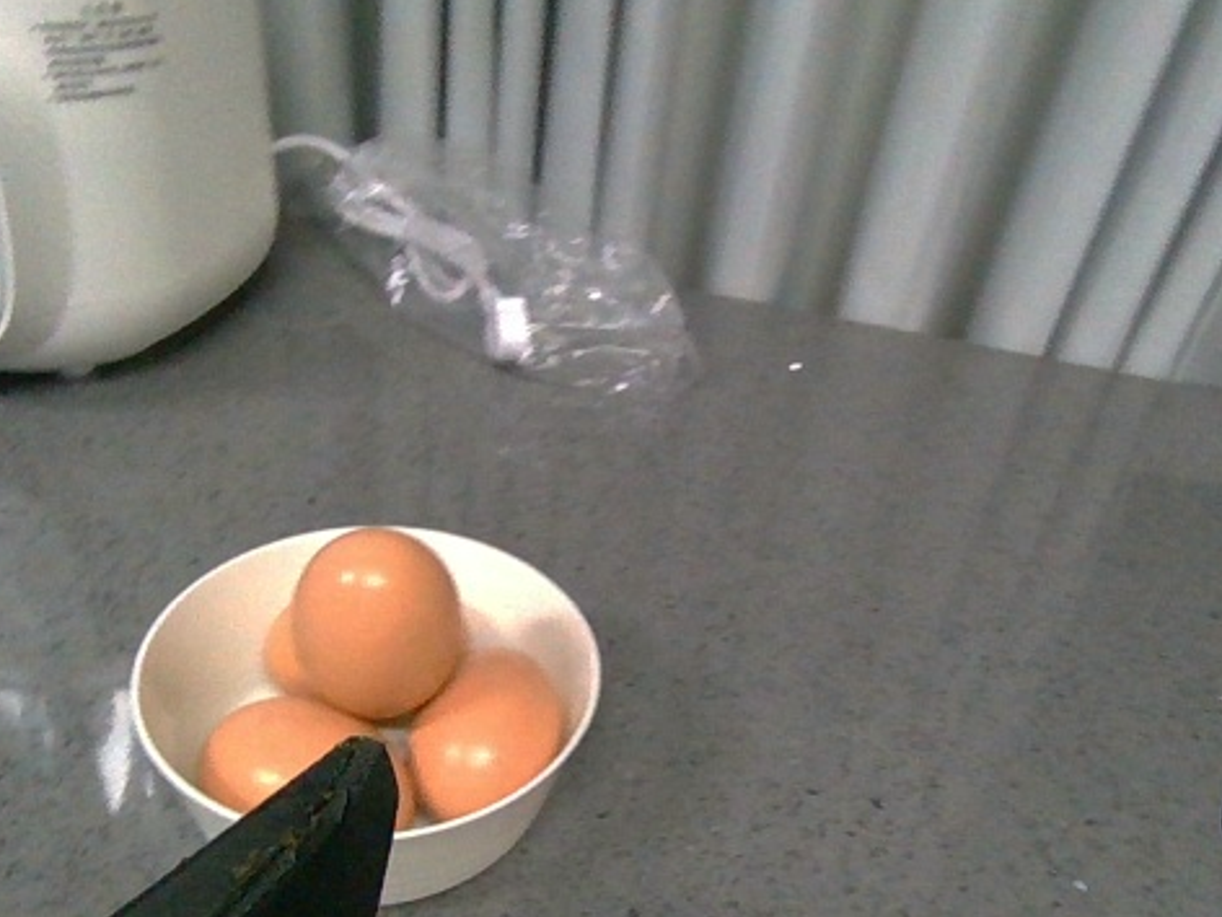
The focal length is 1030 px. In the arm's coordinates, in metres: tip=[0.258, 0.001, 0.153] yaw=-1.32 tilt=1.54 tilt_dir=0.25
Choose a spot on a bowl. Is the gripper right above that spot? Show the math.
Bowl: at (200, 669)
Spot straight below the gripper: below the picture
Offset right in the picture ≈ -0.131 m
Offset up in the picture ≈ 0.148 m
Picture right, in the arm's axes = (cos(yaw), sin(yaw)) = (cos(-1.32), sin(-1.32)) = (0.248, -0.969)
Picture up, in the arm's axes = (-sin(yaw), cos(yaw)) = (0.969, 0.248)
Move = offset right × picture right + offset up × picture up = -0.131 × (0.248, -0.969) + 0.148 × (0.969, 0.248) = (0.111, 0.164) m
New position = tip + move = (0.258, 0.001) + (0.111, 0.164) = (0.369, 0.165) m
Distance to move = √(0.111² + 0.164²) = 0.198 m
Lined up (within 0.02 m)? 0.198 ≥ 0.02, so no
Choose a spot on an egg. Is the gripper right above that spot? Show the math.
Egg: at (488, 734)
Spot straight below the gripper: below the picture
Offset right in the picture ≈ -0.048 m
Offset up in the picture ≈ 0.128 m
Picture right, in the arm's axes = (cos(yaw), sin(yaw)) = (cos(-1.32), sin(-1.32)) = (0.248, -0.969)
Picture up, in the arm's axes = (-sin(yaw), cos(yaw)) = (0.969, 0.248)
Move = offset right × picture right + offset up × picture up = -0.048 × (0.248, -0.969) + 0.128 × (0.969, 0.248) = (0.112, 0.078) m
New position = tip + move = (0.258, 0.001) + (0.112, 0.078) = (0.370, 0.079) m
Distance to move = √(0.112² + 0.078²) = 0.136 m
Lined up (within 0.02 m)? 0.136 ≥ 0.02, so no
